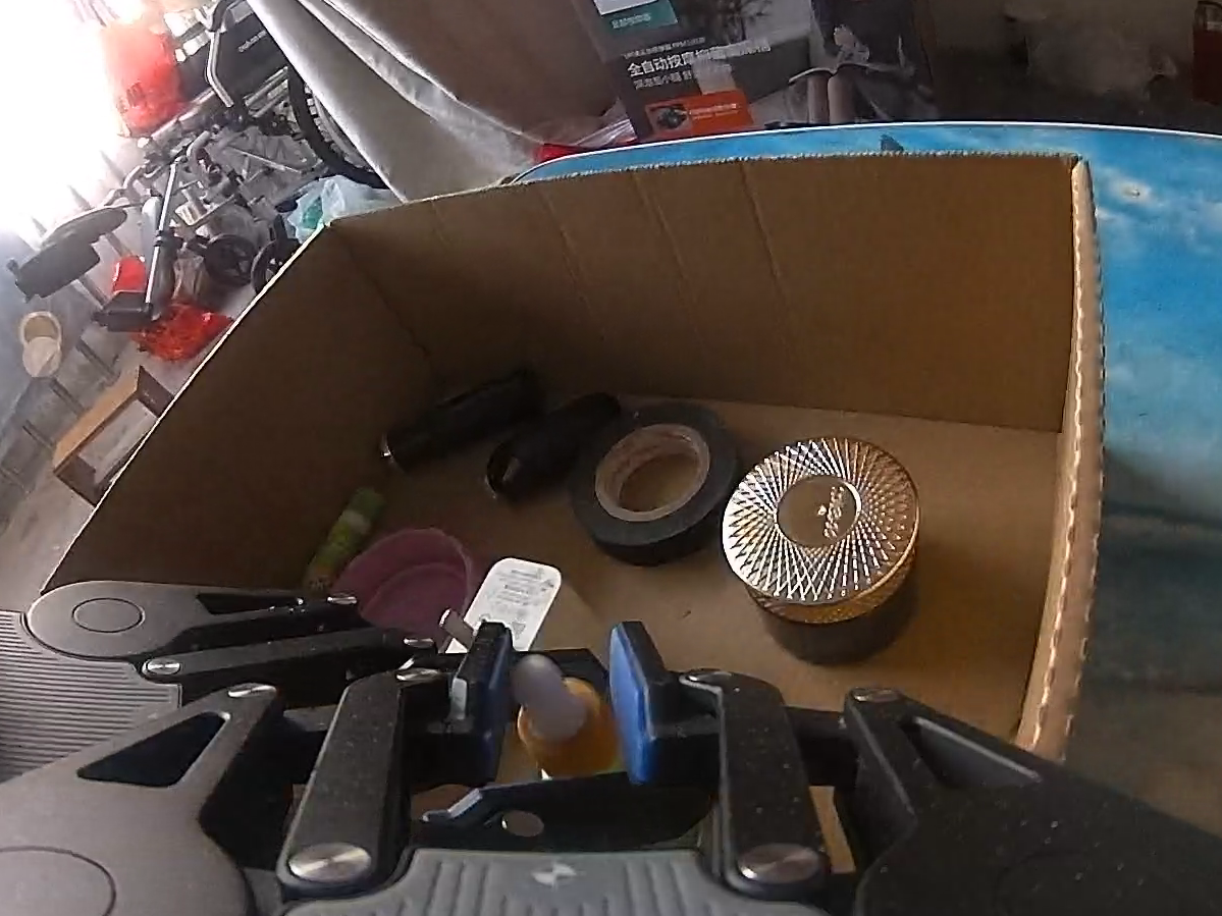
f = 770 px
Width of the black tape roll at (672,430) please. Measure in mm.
68 mm or so.
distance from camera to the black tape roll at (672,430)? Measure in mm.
About 313 mm from the camera.
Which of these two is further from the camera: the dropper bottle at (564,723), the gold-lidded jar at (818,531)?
The gold-lidded jar is further away.
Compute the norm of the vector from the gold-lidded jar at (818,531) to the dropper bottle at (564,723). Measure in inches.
Best guess: 4.2 in.
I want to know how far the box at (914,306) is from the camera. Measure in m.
It's roughly 0.232 m from the lens.
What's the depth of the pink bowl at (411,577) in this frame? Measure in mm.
The depth is 334 mm.
